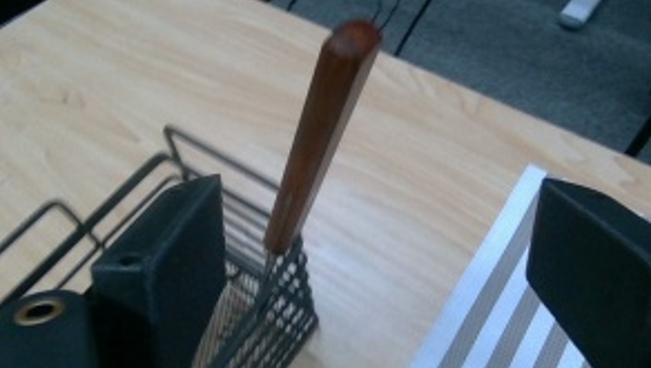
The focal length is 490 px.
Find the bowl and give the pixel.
I can't see the bowl here.

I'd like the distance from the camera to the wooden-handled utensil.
The distance from the camera to the wooden-handled utensil comes out to 129 millimeters.

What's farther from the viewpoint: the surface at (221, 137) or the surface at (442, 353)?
Looking at the surface at (221, 137) and the surface at (442, 353), the one further back is the surface at (221, 137).

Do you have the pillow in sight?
No.

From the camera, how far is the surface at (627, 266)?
In this image, the depth of the surface at (627, 266) is roughly 73 millimeters.

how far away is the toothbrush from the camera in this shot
I can't spot any toothbrush.

